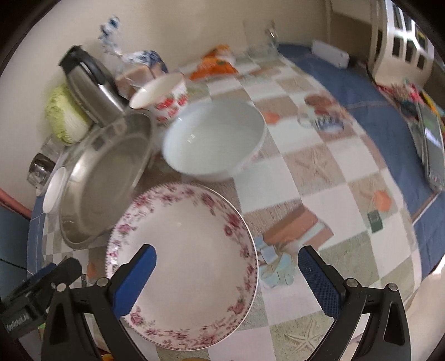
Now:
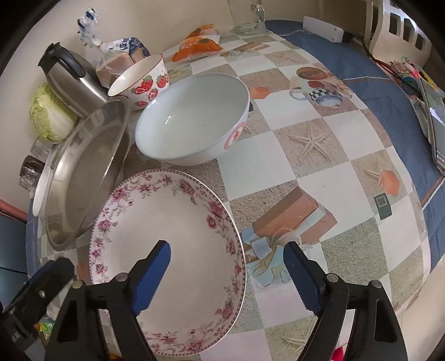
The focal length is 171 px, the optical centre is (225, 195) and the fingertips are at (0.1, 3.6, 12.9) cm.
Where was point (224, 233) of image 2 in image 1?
[239, 240]
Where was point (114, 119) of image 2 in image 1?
[137, 131]
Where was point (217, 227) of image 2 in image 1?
[232, 235]
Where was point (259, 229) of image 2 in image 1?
[267, 239]
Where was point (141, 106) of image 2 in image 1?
[161, 120]
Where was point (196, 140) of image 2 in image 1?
[217, 160]
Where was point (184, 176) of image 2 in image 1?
[206, 190]
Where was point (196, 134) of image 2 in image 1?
[217, 154]
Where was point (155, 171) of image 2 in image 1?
[179, 183]
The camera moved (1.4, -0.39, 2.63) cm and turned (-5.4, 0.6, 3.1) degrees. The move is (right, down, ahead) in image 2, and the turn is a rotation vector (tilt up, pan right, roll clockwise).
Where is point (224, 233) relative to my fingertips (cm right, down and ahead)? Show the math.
In image 1: (239, 240)
Lens distortion: small
With the camera's turn undone = (239, 240) rotated by (5.4, -0.6, -3.1) degrees = (239, 222)
Disparity in x = 239 - 224 = 15 px
Pixels from centre = 239 - 225 = 14 px
Depth = (focal length · move right - pixels from centre · move ahead) / disparity = (171 · 1.4 - 14 · 2.63) / 15 = (239.4 - 36.82) / 15 = 202.58 / 15 = 13.5 cm
Right of the camera = (x - centre x) · depth / focal length = (224 - 225) · 13.5 / 171 = -0.1 cm
Down from the camera = (y - centre y) · depth / focal length = (233 - 195) · 13.5 / 171 = 3.0 cm
Offset = (right, down, depth) - fingertips = (-0.1, 3.0, 13.5) - (0.1, 3.6, 12.9) = (-0.2, -0.6, 0.6) cm
Would the fingertips close on that exact spot? maybe
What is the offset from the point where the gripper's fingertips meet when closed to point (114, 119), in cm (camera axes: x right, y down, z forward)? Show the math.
In image 1: (137, 131)
Lens distortion: too large to triangulate
Depth ≈ 20.2 cm
Right of the camera ≈ -16.9 cm
Down from the camera ≈ -11.6 cm
Offset = (right, down, depth) - fingertips = (-16.9, -11.6, 20.2) - (0.1, 3.6, 12.9) = (-17.0, -15.2, 7.3) cm
Would the fingertips close on that exact spot? no
